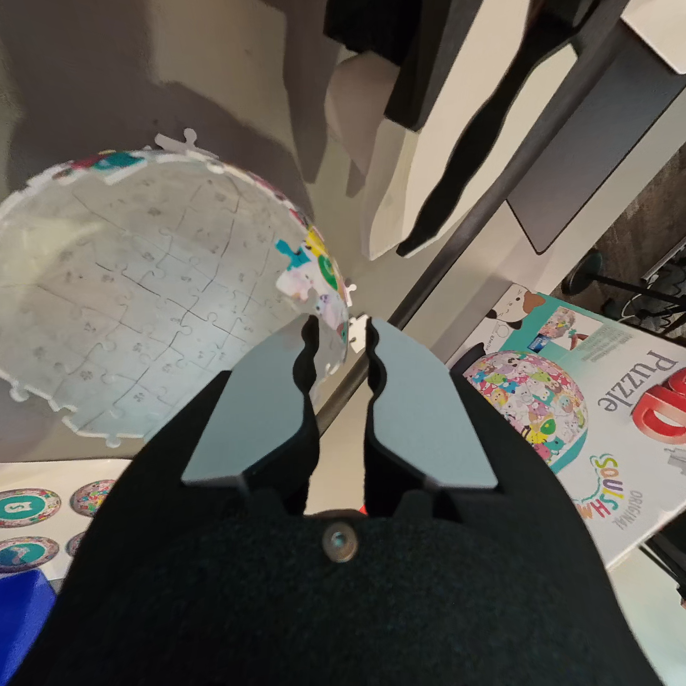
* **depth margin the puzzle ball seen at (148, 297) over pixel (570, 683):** 0.11 m
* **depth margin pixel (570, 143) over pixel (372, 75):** 0.14 m
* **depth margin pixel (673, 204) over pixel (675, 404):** 1.36 m
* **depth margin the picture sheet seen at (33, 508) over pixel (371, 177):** 0.11 m
